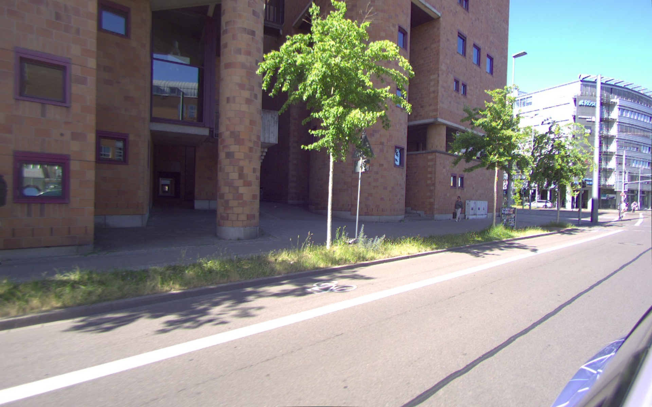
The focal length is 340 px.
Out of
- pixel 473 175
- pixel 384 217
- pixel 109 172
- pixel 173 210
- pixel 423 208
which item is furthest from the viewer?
pixel 473 175

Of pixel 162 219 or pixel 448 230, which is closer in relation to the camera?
pixel 162 219

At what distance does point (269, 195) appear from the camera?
2851 centimetres

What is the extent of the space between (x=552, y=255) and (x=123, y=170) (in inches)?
528

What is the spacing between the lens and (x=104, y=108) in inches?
421

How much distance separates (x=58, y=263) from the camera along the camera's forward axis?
21.7 ft

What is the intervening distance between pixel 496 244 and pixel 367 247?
5867 millimetres

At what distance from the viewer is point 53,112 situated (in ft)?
23.3

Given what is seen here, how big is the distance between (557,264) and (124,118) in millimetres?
13128

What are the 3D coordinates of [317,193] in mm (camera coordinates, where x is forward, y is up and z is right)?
(19780, 345, -227)

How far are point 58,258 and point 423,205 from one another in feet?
66.4

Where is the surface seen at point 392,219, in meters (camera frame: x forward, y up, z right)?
(19.06, -1.10, 4.00)

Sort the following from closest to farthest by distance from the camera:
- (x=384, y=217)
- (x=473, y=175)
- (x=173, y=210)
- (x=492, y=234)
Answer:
(x=492, y=234) < (x=173, y=210) < (x=384, y=217) < (x=473, y=175)

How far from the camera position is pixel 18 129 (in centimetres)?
676

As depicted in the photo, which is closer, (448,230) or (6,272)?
(6,272)

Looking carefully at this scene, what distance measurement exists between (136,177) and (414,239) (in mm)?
9500

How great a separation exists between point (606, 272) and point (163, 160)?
33.0 metres

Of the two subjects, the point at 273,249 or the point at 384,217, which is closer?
the point at 273,249

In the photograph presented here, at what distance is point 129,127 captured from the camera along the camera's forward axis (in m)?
11.1

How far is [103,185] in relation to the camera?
1073cm

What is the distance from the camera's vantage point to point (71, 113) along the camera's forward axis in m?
7.30

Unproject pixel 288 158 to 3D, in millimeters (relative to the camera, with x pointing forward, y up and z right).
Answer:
(24304, 2872, -2367)

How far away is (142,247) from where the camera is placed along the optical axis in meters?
8.39
